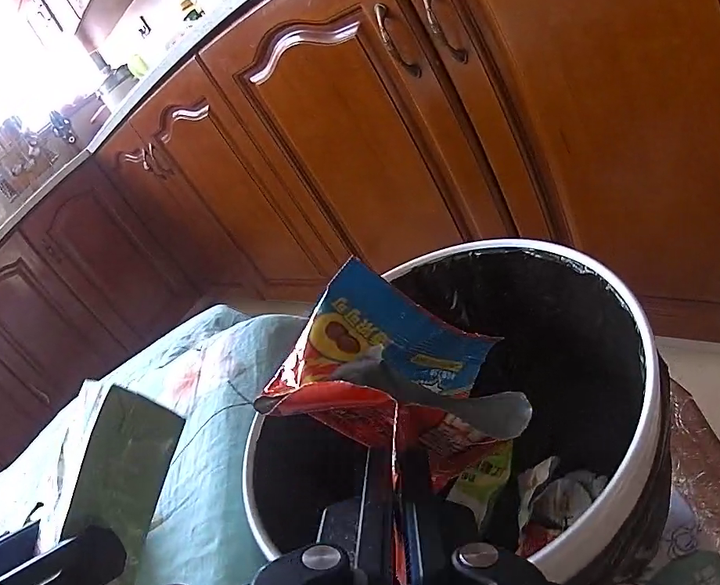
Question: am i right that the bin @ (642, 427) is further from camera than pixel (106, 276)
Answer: No

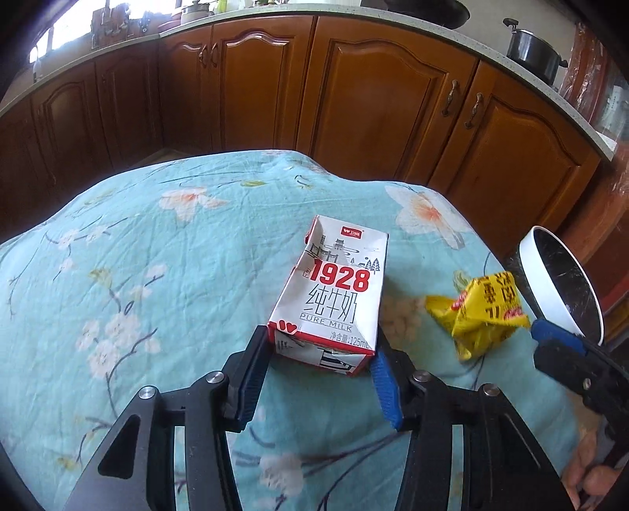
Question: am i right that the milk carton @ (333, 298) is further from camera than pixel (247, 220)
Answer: No

